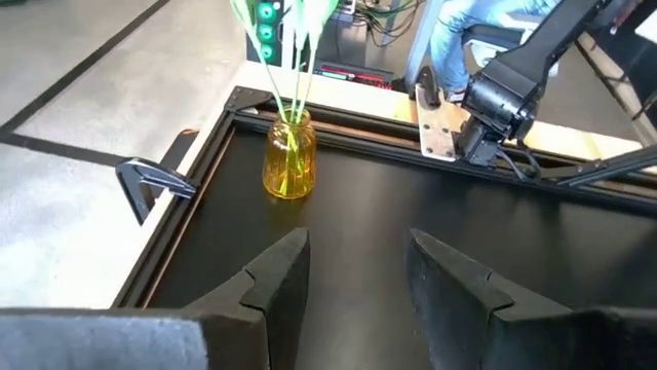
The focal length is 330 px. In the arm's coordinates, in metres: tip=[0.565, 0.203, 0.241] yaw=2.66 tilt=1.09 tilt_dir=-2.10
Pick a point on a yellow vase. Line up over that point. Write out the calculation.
Yellow vase: pixel (288, 169)
Going straight down, the gripper lands: below the picture
Offset right in the picture ≈ -0.042 m
Offset up in the picture ≈ 0.219 m
Picture right, in the arm's axes = (cos(yaw), sin(yaw)) = (cos(2.66), sin(2.66)) = (-0.886, 0.463)
Picture up, in the arm's axes = (-sin(yaw), cos(yaw)) = (-0.463, -0.886)
Move = offset right * picture right + offset up * picture up = -0.042 * (-0.886, 0.463) + 0.219 * (-0.463, -0.886) = (-0.064, -0.213) m
Goal = tip + move = (0.565, 0.203) + (-0.064, -0.213) = (0.501, -0.010) m
Length of the move = sqrt((-0.064)^2 + (-0.213)^2) = 0.222 m
Already lined up (within 0.02 m)? 0.222 >= 0.02, so no
